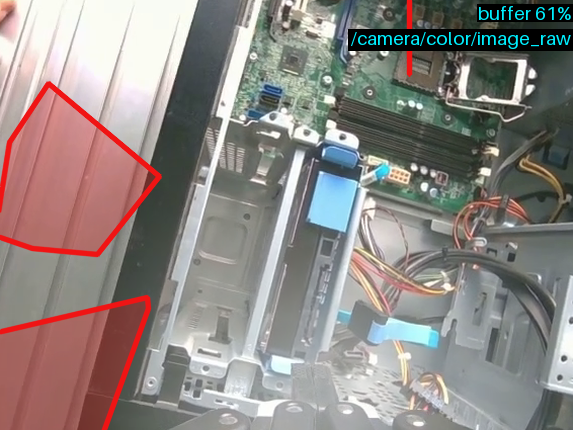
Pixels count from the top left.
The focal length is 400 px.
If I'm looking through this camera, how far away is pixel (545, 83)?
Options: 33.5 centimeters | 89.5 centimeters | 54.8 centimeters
33.5 centimeters
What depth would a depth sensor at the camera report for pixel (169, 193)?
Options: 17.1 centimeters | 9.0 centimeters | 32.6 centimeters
17.1 centimeters
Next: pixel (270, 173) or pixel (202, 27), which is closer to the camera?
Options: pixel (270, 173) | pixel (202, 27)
pixel (202, 27)
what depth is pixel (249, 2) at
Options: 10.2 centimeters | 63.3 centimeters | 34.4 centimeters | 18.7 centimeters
18.7 centimeters
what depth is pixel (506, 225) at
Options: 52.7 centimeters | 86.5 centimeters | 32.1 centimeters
32.1 centimeters
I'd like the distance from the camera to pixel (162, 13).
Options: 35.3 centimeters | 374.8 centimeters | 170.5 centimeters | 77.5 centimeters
35.3 centimeters
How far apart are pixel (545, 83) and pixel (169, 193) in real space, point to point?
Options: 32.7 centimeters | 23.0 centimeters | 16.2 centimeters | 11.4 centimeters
32.7 centimeters
